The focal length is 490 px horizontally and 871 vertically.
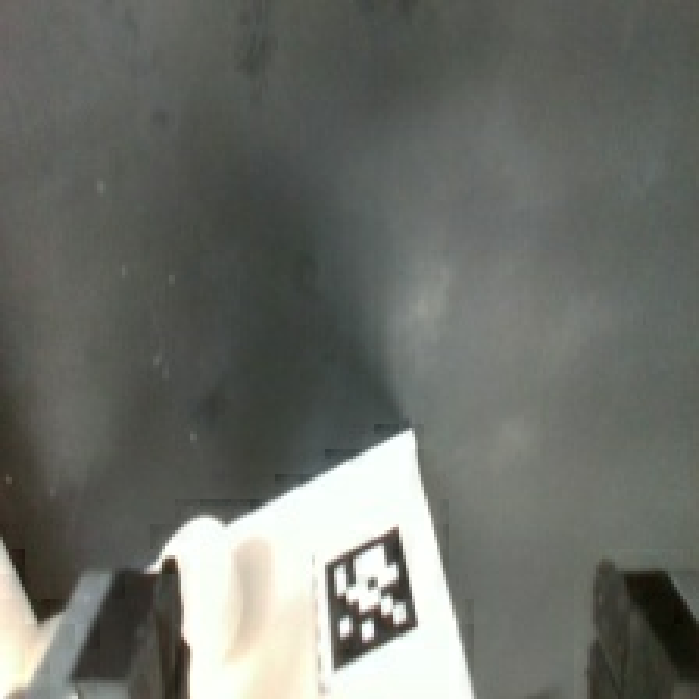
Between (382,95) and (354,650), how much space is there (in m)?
0.074

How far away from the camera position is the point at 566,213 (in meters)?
0.135

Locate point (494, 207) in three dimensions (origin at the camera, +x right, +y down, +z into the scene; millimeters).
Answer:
(37, -21, 132)

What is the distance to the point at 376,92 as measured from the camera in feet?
0.393

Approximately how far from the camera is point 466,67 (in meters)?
0.121

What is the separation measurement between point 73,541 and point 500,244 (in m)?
0.128

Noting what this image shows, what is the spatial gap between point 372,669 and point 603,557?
102 mm

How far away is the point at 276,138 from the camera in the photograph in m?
0.119

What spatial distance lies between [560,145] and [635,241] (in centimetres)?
3.1

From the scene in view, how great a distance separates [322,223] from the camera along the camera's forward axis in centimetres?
12.6

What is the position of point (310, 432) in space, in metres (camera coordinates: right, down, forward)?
(-0.013, 0.014, 0.142)

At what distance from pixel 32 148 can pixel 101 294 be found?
23 millimetres

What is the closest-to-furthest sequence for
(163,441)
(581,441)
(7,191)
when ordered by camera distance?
1. (7,191)
2. (163,441)
3. (581,441)

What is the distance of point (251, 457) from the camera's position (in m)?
0.141

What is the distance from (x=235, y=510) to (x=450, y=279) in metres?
0.073

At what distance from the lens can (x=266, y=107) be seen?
0.117m

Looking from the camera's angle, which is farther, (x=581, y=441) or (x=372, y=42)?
(x=581, y=441)

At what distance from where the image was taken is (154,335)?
0.128 metres

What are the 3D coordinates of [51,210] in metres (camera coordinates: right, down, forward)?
(-0.071, -0.018, 0.116)

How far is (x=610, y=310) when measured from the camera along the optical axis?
146mm

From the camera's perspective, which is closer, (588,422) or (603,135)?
(603,135)

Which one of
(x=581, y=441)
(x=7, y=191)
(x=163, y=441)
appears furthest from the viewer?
(x=581, y=441)

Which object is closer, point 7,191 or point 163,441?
point 7,191
